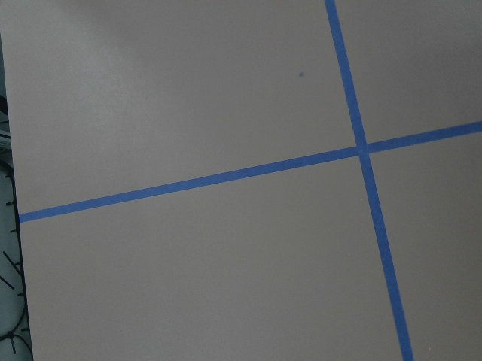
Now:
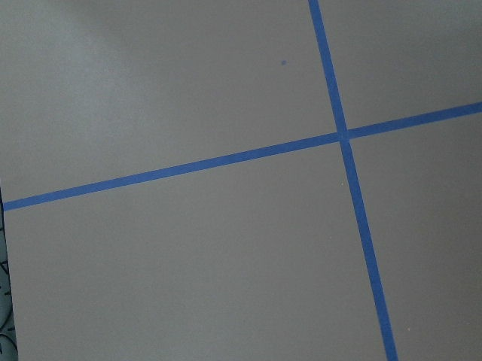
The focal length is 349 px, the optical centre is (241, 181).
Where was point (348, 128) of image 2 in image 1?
[367, 142]
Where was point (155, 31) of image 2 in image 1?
[171, 42]
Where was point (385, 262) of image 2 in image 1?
[405, 279]
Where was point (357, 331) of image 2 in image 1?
[376, 349]
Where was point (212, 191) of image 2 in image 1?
[229, 205]
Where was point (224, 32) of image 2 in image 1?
[241, 43]
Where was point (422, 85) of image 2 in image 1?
[445, 98]
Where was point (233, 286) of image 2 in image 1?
[250, 301]
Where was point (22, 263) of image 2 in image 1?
[38, 275]
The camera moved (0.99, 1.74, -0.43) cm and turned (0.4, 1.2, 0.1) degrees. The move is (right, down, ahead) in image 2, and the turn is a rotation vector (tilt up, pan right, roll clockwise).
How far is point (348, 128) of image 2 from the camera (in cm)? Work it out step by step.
Match in image 1: (367, 142)
Lens distortion: small
With the camera's turn undone = (367, 142) rotated by (-0.4, -1.2, -0.1) degrees = (359, 145)
Parallax in y = 145 - 128 = 17 px
Pixels from centre = 145 - 181 = -36 px
Depth = (focal length · move down - pixels from centre · move ahead) / parallax = (349 · 1.74 - (-36) · (-0.43)) / 17 = (607.26 - 15.48) / 17 = 591.78 / 17 = 34.8 cm
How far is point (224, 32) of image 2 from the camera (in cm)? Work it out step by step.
Match in image 1: (241, 43)
Lens distortion: small
With the camera's turn undone = (241, 43) rotated by (-0.4, -1.2, -0.1) degrees = (233, 46)
Parallax in y = 46 - 32 = 14 px
Pixels from centre = 46 - 181 = -135 px
Depth = (focal length · move down - pixels from centre · move ahead) / parallax = (349 · 1.74 - (-135) · (-0.43)) / 14 = (607.26 - 58.05) / 14 = 549.21 / 14 = 39.2 cm
